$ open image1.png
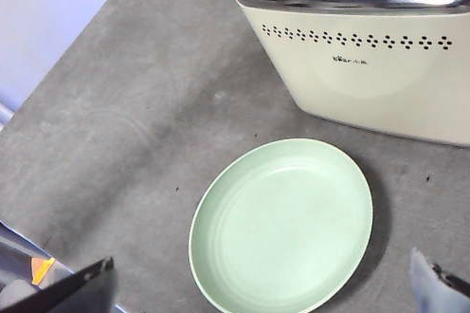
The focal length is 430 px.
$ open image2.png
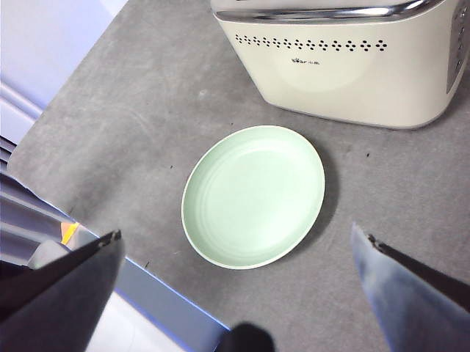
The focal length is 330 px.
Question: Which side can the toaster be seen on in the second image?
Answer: right

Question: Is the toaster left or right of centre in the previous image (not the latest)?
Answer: right

